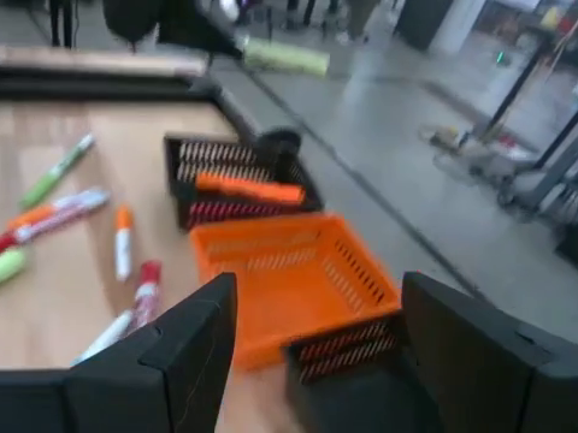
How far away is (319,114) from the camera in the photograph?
9.871ft

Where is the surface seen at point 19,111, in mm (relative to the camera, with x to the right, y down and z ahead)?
(-324, -127, 460)

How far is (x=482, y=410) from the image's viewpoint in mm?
72

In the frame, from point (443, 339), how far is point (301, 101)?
315.4 centimetres

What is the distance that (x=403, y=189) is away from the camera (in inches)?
96.65

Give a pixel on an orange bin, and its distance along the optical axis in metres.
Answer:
(294, 283), 0.374 metres

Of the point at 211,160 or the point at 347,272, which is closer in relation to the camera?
the point at 347,272

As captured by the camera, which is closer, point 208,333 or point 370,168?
point 208,333

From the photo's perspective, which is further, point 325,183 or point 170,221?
point 325,183

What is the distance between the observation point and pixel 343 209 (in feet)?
6.80

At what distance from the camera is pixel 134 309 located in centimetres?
29.6

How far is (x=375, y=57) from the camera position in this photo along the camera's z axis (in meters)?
4.67

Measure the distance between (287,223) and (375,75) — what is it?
4230mm

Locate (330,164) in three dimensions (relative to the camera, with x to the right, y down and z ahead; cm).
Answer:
(25.7, -32.6, 243.8)

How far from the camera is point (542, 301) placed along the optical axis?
76.81 inches

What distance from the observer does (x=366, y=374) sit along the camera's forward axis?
0.32 meters

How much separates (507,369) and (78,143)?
0.47m

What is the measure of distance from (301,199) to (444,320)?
0.34 meters
